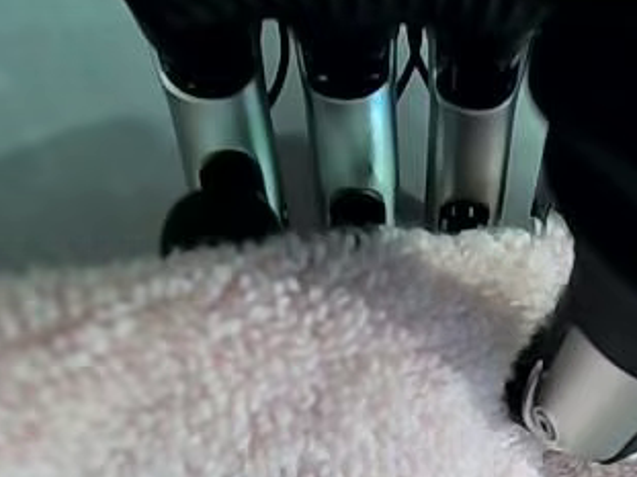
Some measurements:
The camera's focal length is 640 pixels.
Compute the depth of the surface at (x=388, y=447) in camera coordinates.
Seen from the camera, the surface at (x=388, y=447) lies at a depth of 10.2 centimeters.
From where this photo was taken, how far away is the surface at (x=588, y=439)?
In this image, the depth of the surface at (x=588, y=439) is roughly 8.2 centimeters.
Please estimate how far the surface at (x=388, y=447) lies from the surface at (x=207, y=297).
The surface at (x=388, y=447) and the surface at (x=207, y=297) sit about 3.9 centimeters from each other.
